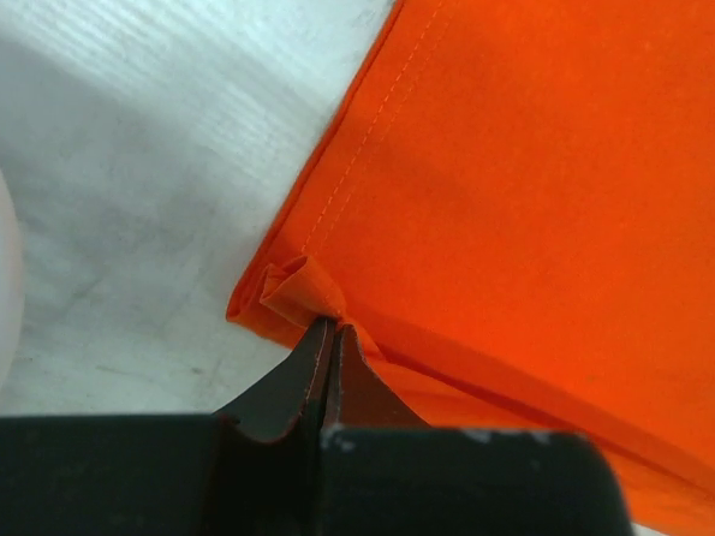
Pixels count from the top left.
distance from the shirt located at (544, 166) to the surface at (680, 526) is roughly 27.3 cm
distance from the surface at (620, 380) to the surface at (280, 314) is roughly 19.6 cm
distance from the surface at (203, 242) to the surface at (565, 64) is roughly 15.2 cm
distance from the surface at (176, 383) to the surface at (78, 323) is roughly 4.0 cm
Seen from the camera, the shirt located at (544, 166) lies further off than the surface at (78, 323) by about 4.3 cm.
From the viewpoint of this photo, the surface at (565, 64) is 18.5 cm away.
